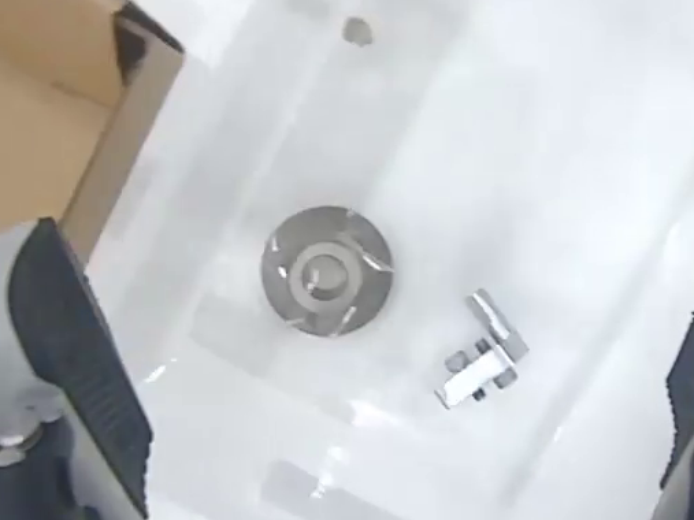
Teleop here, how wide is the metal flange so I can set the jaws?
[1] 6 centimetres
[2] 11 centimetres
[3] 1 centimetre
[4] 3 centimetres
1

Please determine how far apart the small metal clip seen at [483, 368] and the tiny nut seen at [353, 30] are.
[1] 4 centimetres
[2] 15 centimetres
[3] 7 centimetres
[4] 32 centimetres
2

Let me know the depth of the metal flange.
[1] 28 centimetres
[2] 51 centimetres
1

